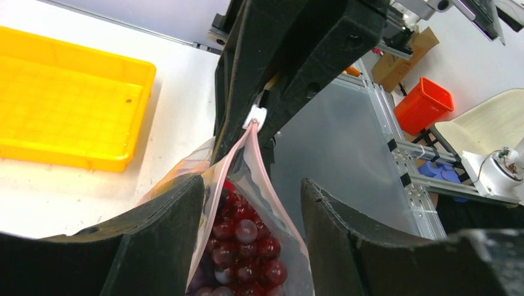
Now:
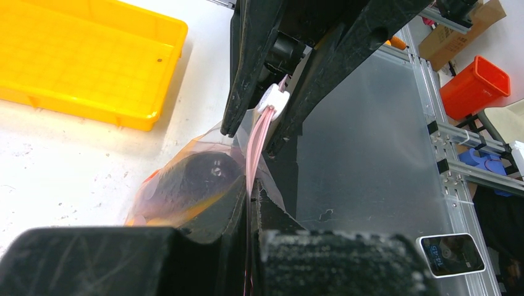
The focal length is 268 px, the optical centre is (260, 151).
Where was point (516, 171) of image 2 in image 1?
[468, 178]
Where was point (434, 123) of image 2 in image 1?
[392, 140]
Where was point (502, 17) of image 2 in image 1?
[436, 44]
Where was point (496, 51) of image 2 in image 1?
[437, 72]
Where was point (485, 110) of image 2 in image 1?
[436, 124]
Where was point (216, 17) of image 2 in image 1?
[182, 56]
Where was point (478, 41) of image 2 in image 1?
[420, 64]
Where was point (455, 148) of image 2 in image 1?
[414, 162]
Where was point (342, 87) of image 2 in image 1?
[307, 114]
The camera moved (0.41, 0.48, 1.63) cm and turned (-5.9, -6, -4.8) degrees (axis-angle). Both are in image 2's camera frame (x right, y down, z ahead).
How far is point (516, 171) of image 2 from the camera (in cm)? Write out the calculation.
In image 1: (468, 178)
Lens distortion: small
Corrected for the turn = (468, 178) rotated by (5.9, 6, 4.8) degrees = (513, 172)
Shift in x = 513 - 516 = -3 px, too small to triangulate
Estimated depth ≈ 75.0 cm
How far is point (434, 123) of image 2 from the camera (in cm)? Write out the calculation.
In image 1: (392, 140)
Lens distortion: small
Corrected for the turn = (392, 140) rotated by (5.9, 6, 4.8) degrees = (432, 124)
Shift in x = 432 - 434 = -2 px, too small to triangulate
Estimated depth ≈ 71.5 cm
